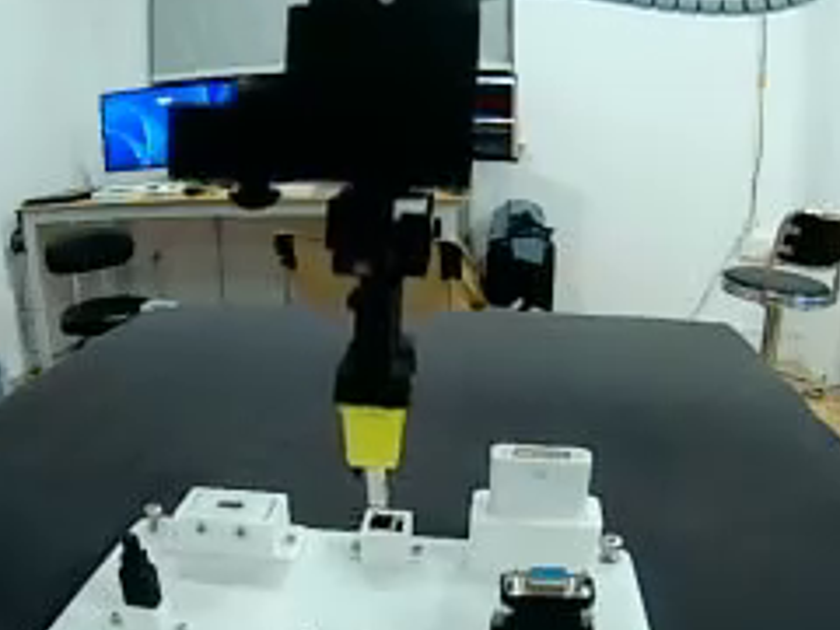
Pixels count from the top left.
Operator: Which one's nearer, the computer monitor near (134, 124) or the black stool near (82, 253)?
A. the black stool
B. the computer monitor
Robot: A. the black stool
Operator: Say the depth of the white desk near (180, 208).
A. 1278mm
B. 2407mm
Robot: B. 2407mm
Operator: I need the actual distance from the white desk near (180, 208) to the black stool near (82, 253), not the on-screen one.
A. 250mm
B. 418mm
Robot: B. 418mm
